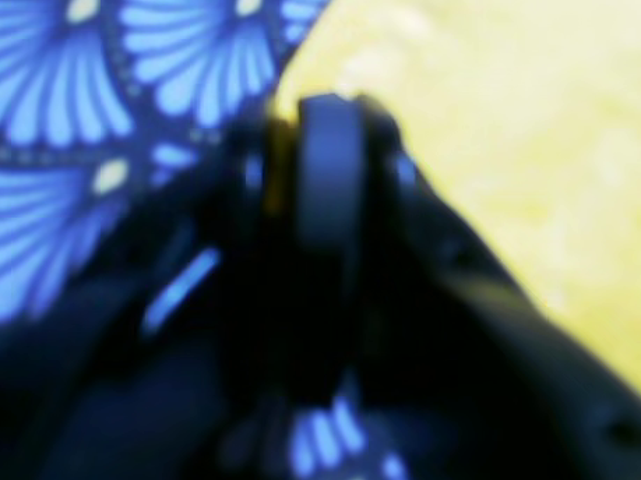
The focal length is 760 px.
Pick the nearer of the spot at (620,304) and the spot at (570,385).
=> the spot at (570,385)
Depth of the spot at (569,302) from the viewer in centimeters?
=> roughly 13.9 centimetres
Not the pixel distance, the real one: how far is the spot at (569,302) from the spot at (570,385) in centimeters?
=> roughly 7.2 centimetres
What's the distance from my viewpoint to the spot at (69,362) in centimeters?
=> roughly 7.1 centimetres
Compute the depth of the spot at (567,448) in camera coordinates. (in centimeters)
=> roughly 6.3 centimetres
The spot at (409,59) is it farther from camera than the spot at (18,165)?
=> yes
